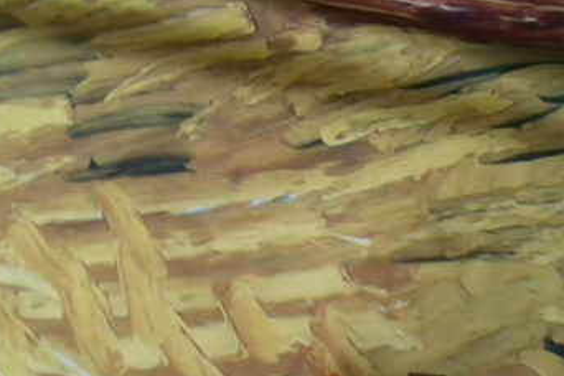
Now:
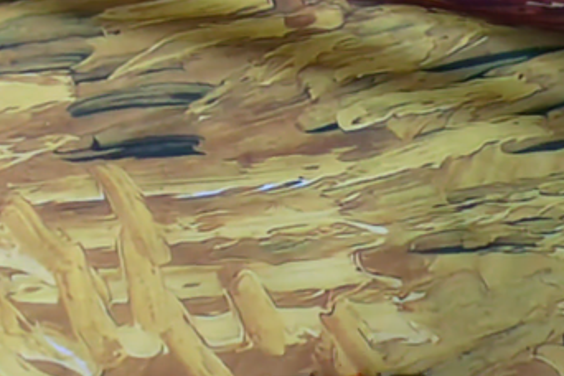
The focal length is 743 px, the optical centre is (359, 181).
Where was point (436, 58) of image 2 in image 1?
[412, 76]
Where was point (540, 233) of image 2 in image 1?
[517, 240]
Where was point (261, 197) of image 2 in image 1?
[250, 211]
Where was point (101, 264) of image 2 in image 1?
[101, 280]
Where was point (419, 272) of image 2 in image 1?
[404, 282]
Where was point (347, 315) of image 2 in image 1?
[335, 324]
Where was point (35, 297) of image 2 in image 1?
[41, 313]
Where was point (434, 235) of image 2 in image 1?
[416, 244]
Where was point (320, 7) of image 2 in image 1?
[300, 30]
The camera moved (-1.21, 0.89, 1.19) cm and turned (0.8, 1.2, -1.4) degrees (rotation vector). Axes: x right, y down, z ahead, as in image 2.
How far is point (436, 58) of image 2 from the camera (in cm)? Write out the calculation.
In image 1: (412, 76)
Lens distortion: small
Without the rotation = (412, 76) rotated by (-0.8, -1.2, 1.4) degrees = (399, 88)
Disparity in x = 399 − 436 = -37 px
Pixels from centre = 399 − 359 = 40 px
Depth = (focal length × move right − pixels from centre × move ahead) / disparity = (743 × (-1.21) − 40 × 1.19) / (-37) = (-899.03 − 47.6) / (-37) = -946.63 / (-37) = 25.6 cm
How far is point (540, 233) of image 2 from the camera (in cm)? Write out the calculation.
In image 1: (517, 240)
Lens distortion: small
Without the rotation = (517, 240) rotated by (-0.8, -1.2, 1.4) degrees = (499, 254)
Disparity in x = 499 − 540 = -41 px
Pixels from centre = 499 − 359 = 140 px
Depth = (focal length × move right − pixels from centre × move ahead) / disparity = (743 × (-1.21) − 140 × 1.19) / (-41) = (-899.03 − 166.6) / (-41) = -1065.63 / (-41) = 26.0 cm
